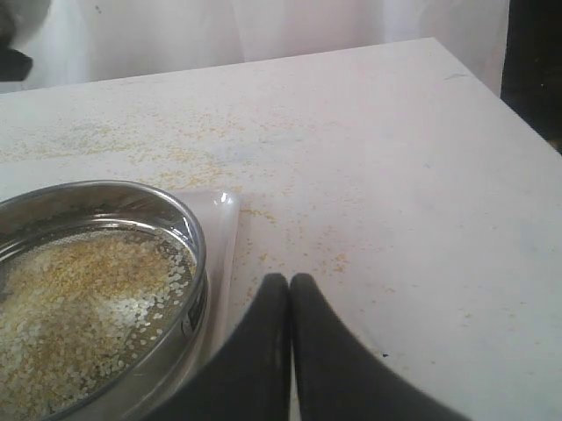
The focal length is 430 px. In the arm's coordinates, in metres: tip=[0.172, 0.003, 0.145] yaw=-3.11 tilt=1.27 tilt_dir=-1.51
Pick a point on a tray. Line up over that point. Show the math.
Tray: at (224, 238)
Spot straight below the gripper: below the picture
Gap right in the picture ≈ -0.059 m
Gap up in the picture ≈ 0.191 m
Picture right, in the arm's axes = (cos(yaw), sin(yaw)) = (cos(-3.11), sin(-3.11)) = (-1.000, -0.032)
Picture up, in the arm's axes = (-sin(yaw), cos(yaw)) = (0.032, -1.000)
Move = gap right · picture right + gap up · picture up = -0.059 · (-1.000, -0.032) + 0.191 · (0.032, -1.000) = (0.065, -0.189) m
Target = tip + move = (0.172, 0.003) + (0.065, -0.189) = (0.237, -0.186) m
Distance to move = √(0.065² + (-0.189)²) = 0.200 m
Lined up before the move (within 0.02 m)? 0.200 ≥ 0.02, so no
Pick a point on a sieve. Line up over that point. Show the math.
Sieve: at (189, 238)
Spot straight below the gripper: below the picture
Gap right in the picture ≈ -0.080 m
Gap up in the picture ≈ 0.168 m
Picture right, in the arm's axes = (cos(yaw), sin(yaw)) = (cos(-3.11), sin(-3.11)) = (-1.000, -0.032)
Picture up, in the arm's axes = (-sin(yaw), cos(yaw)) = (0.032, -1.000)
Move = gap right · picture right + gap up · picture up = -0.080 · (-1.000, -0.032) + 0.168 · (0.032, -1.000) = (0.085, -0.165) m
Target = tip + move = (0.172, 0.003) + (0.085, -0.165) = (0.257, -0.162) m
Distance to move = √(0.085² + (-0.165)²) = 0.186 m
Lined up before the move (within 0.02 m)? 0.186 ≥ 0.02, so no
